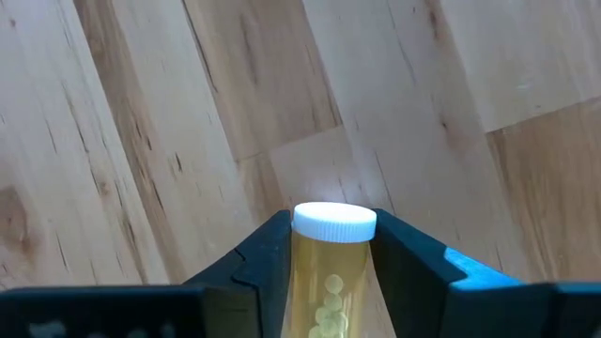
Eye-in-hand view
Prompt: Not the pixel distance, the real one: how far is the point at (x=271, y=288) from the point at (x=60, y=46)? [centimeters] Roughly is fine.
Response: 13 cm

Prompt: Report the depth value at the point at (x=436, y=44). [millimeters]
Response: 100 mm

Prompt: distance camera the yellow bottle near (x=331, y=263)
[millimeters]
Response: 95 mm

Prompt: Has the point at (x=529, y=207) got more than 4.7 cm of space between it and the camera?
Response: yes

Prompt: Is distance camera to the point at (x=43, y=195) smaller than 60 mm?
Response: no

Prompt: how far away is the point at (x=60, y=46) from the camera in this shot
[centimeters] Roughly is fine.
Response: 12 cm

